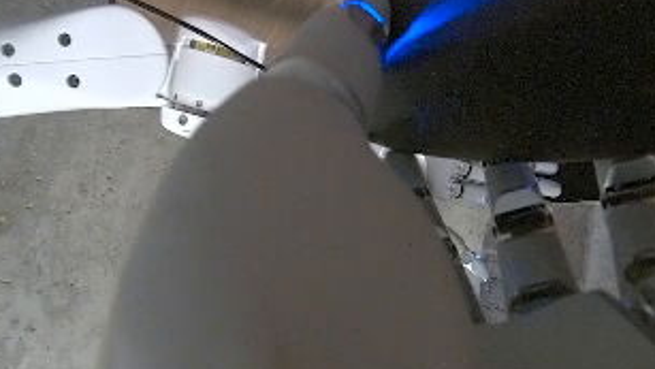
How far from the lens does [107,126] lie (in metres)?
0.78

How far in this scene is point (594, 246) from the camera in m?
0.68

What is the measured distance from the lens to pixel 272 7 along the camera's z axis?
17.90 inches

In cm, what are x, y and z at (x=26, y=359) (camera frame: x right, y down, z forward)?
(-46.3, 24.9, 71.9)

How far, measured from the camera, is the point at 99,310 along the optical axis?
29.83 inches

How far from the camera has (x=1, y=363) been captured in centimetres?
70.7

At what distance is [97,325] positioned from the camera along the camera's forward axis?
75.6 centimetres

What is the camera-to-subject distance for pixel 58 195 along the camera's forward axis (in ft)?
2.45

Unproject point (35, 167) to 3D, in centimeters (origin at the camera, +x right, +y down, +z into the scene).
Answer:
(-45.4, -2.3, 73.8)

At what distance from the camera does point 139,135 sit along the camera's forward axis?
794 millimetres

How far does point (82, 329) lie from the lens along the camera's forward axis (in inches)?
29.45
